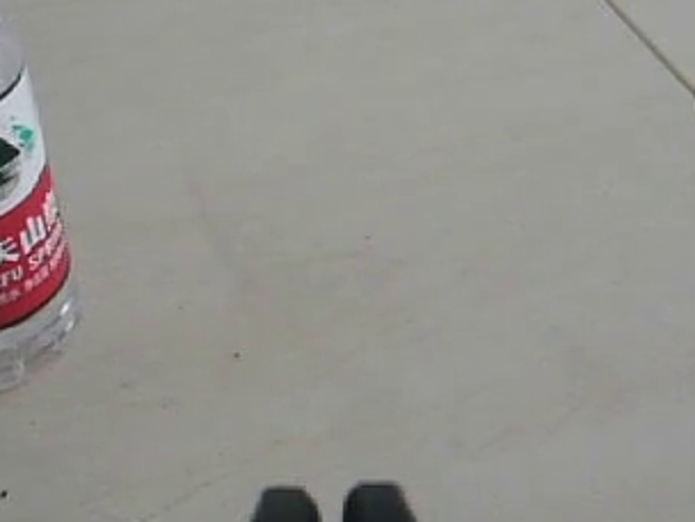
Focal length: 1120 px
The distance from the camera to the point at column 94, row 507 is 386 mm.
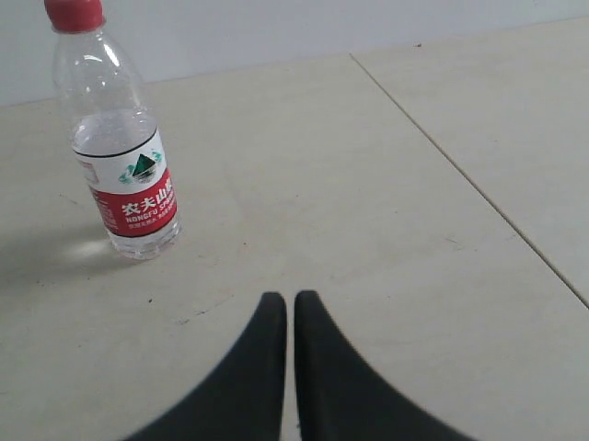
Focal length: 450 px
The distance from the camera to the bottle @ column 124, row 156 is 336 mm.
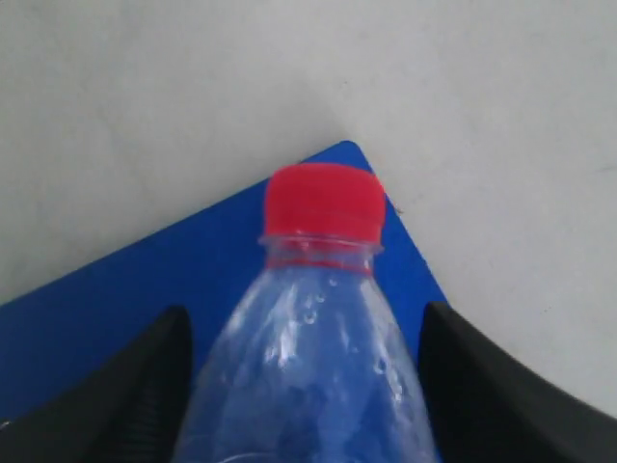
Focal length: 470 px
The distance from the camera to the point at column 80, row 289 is 137 mm.
